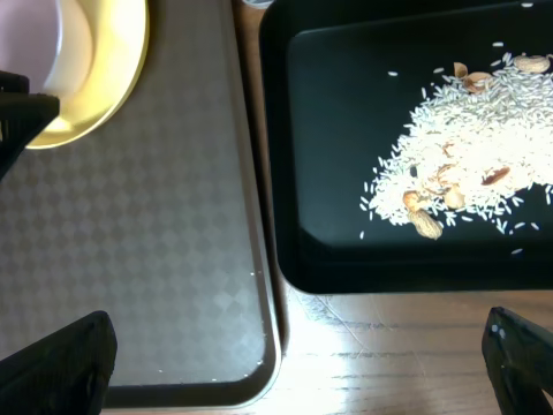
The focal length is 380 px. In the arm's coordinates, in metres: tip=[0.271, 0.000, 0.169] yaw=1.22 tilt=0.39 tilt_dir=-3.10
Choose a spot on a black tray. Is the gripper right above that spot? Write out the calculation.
Black tray: pixel (334, 40)
Spot straight below the gripper: (331, 237)
Offset right in the picture ≈ 0.002 m
Offset up in the picture ≈ 0.138 m
Picture right, in the arm's axes = (cos(yaw), sin(yaw)) = (cos(1.22), sin(1.22)) = (0.344, 0.939)
Picture up, in the arm's axes = (-sin(yaw), cos(yaw)) = (-0.939, 0.344)
Move = offset right × picture right + offset up × picture up = 0.002 × (0.344, 0.939) + 0.138 × (-0.939, 0.344) = (-0.129, 0.049) m
Target = tip + move = (0.271, 0.000) + (-0.129, 0.049) = (0.142, 0.049) m
Distance to move = √((-0.129)² + 0.049²) = 0.138 m
Lined up (within 0.02 m)? 0.138 ≥ 0.02, so no
